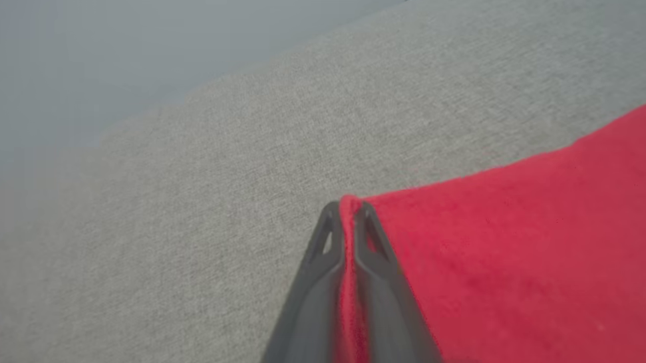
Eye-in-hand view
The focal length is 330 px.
[request] Tell me the distance from the viewpoint to the point at x=102, y=136. Measure in cm. No need to be exact. Number only.
[reply] 25
[request] Work out how far the garment located at x=560, y=253 is from the camera's viewpoint. Measure in cm. No need to be exact. Number only.
[reply] 9
[request] Estimate the extra distance from the camera to the point at x=136, y=74 compared with the point at x=40, y=348. Measure in cm. No need to be exact. Number only.
[reply] 35
[request] Find out if the point at x=605, y=277 is farther than 20 cm from the camera
Return a boolean.
[reply] False
[request] How far away from the viewer does the point at x=516, y=189 sit, in cm? No need to be exact. Number only.
[reply] 11
[request] Compared with the point at x=619, y=187, is the point at x=258, y=20 farther from the camera? Return a boolean.
[reply] True
[request] distance from the garment located at x=560, y=253 to the point at x=40, y=348, in cm? No need to be exact. Number only.
[reply] 20
[request] Tell me how far it is between the point at x=619, y=187 and the point at x=136, y=74. Measure in cm. No need to be exact. Number only.
[reply] 56
